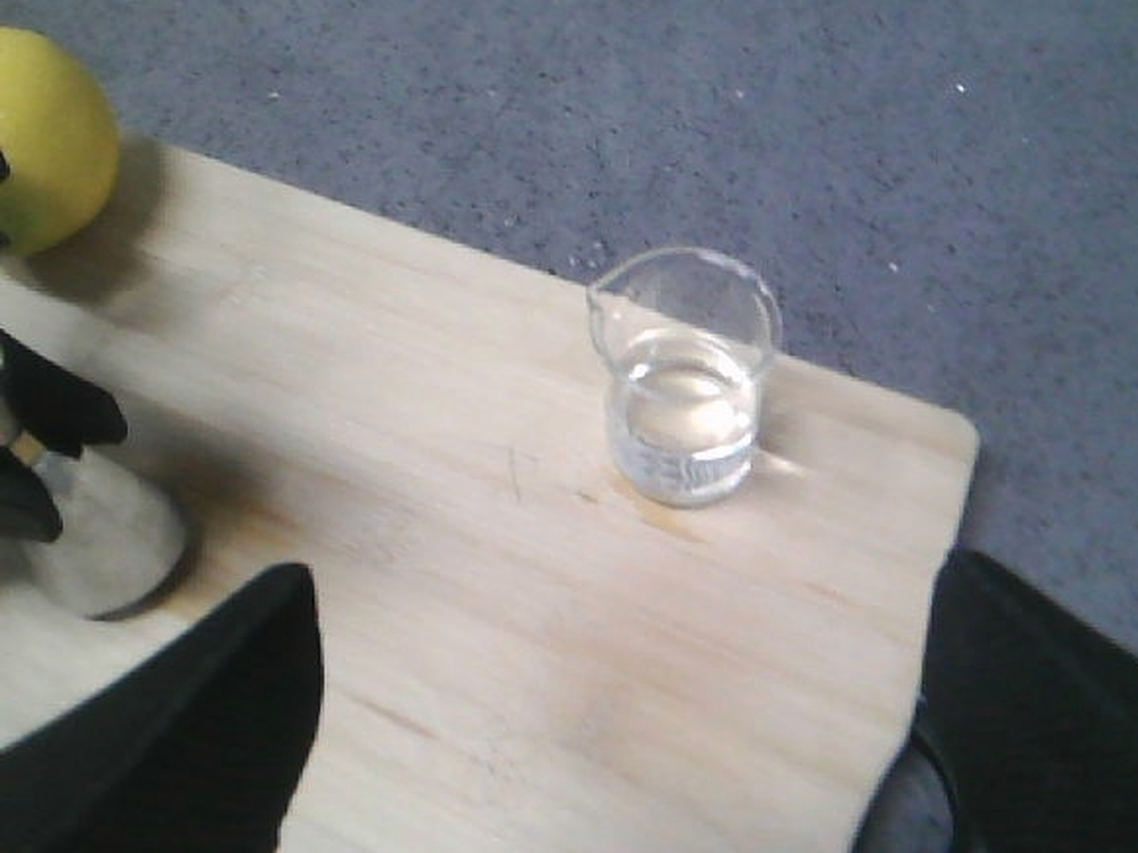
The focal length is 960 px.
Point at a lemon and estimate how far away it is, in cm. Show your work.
Location: (59, 130)
Endpoints: (59, 46), (59, 240)
Span in the image = 240 - 46 = 194 px
Actual span ~ 6.3 cm
Depth = focal length * actual span / span in the image = 960 * 6.3 / 194 = 31.2 cm
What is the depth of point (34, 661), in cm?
25.2
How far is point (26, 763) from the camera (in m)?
0.073
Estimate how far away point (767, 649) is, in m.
0.253
